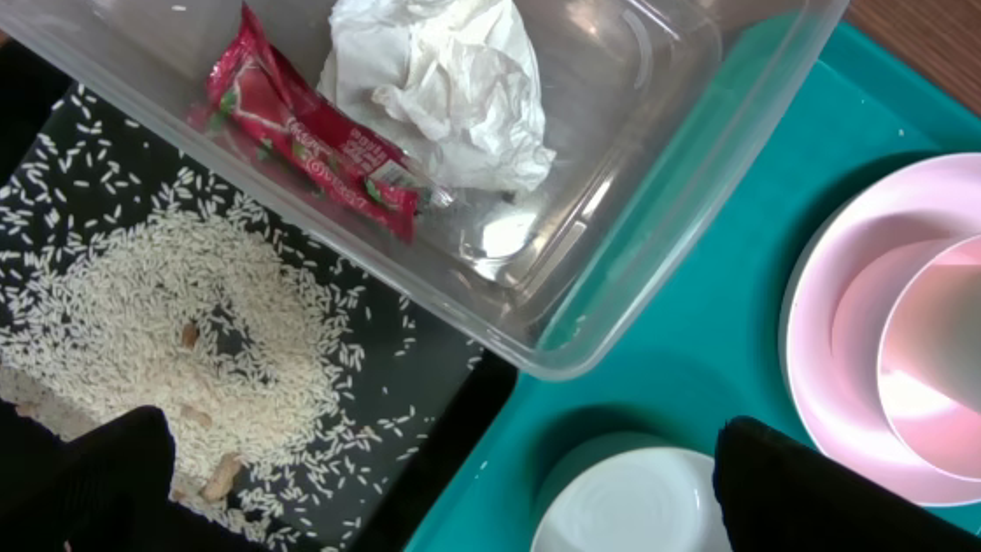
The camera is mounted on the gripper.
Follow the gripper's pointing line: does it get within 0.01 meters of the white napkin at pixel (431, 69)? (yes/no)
No.
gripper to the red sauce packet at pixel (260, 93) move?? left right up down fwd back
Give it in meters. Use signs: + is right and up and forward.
-0.085, +0.018, +0.188
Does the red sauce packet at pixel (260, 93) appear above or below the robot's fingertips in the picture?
Above.
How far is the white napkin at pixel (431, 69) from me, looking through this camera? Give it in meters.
0.253
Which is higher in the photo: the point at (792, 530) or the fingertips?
The fingertips.
